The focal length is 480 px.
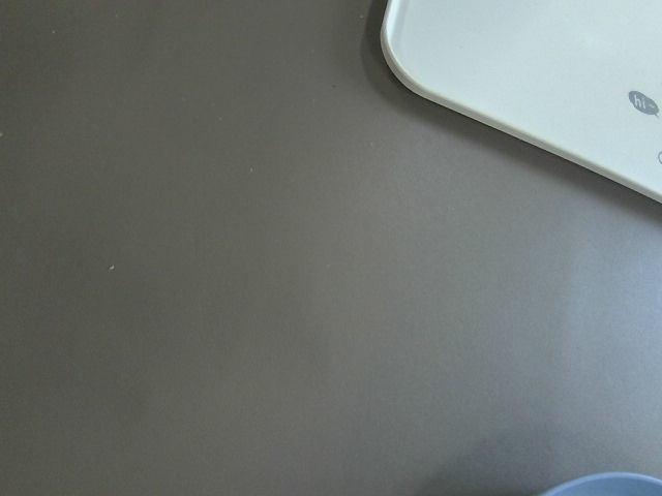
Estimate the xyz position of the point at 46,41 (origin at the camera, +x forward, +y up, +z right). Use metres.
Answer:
(0.222, 0.097, -0.133)

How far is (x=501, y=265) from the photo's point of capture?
27.2cm

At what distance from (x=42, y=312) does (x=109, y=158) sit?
0.073 m

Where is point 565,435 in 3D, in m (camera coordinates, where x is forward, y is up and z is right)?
(0.258, -0.099, 0.126)

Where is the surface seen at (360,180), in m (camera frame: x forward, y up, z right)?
(0.257, 0.038, 0.015)

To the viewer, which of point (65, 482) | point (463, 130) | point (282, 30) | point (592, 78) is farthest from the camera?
point (592, 78)

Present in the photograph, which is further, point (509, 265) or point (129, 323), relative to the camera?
point (509, 265)

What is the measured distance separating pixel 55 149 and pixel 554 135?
28.3 centimetres

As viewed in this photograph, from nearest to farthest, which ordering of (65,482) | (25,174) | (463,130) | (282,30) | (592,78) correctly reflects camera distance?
(65,482)
(25,174)
(282,30)
(463,130)
(592,78)

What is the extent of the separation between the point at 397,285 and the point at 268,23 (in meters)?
0.159

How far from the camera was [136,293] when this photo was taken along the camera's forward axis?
20.8 cm

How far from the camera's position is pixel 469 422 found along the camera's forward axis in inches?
9.54

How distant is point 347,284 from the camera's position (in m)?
0.240

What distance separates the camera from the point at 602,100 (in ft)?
1.083

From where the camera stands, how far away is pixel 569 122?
12.39 inches

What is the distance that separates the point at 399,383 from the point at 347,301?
1.89 inches

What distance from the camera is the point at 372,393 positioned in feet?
0.756

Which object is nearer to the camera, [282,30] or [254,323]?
[254,323]

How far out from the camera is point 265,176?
0.240m

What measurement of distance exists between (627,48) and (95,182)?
37.2 centimetres

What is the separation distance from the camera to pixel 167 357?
0.676 ft

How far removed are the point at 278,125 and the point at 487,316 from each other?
0.495 ft

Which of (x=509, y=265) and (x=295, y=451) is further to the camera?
(x=509, y=265)
